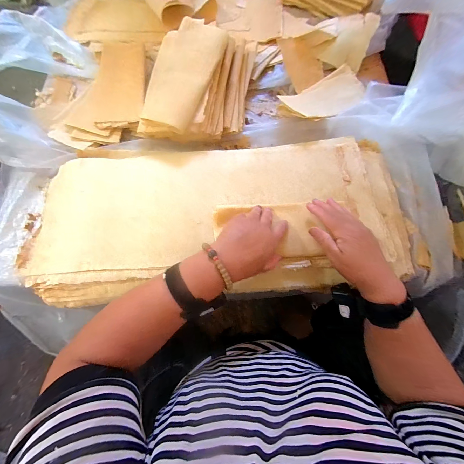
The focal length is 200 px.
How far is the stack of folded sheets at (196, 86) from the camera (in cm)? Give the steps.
Opposite edges: (201, 19), (179, 141)
Real span ≈ 29.1 cm
Span in the image = √((201 - 179)² + (141 - 19)²) = 124 px
Distance from the camera = focal length · real span / span in the image = 200 · 29.1 / 124 = 46.9 cm
